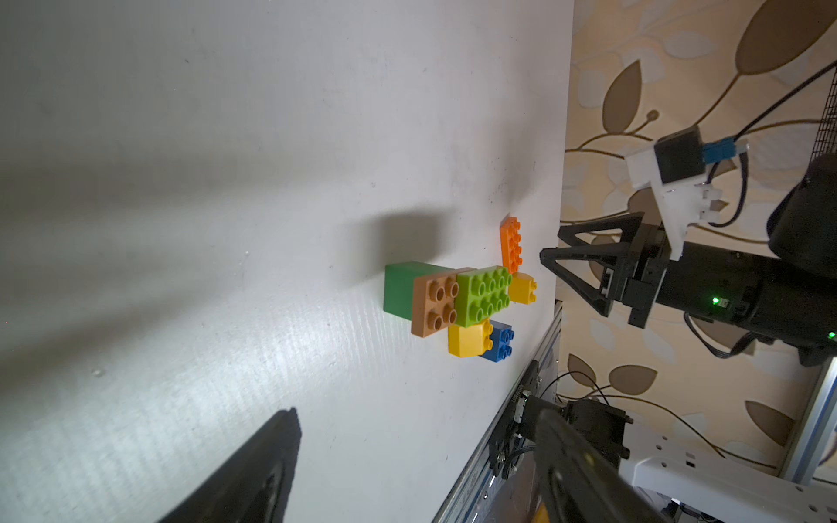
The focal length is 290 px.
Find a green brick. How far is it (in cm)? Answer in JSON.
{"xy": [484, 284], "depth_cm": 18.5}
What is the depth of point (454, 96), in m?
0.24
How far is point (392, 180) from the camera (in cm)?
19.6
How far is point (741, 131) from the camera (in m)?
0.44
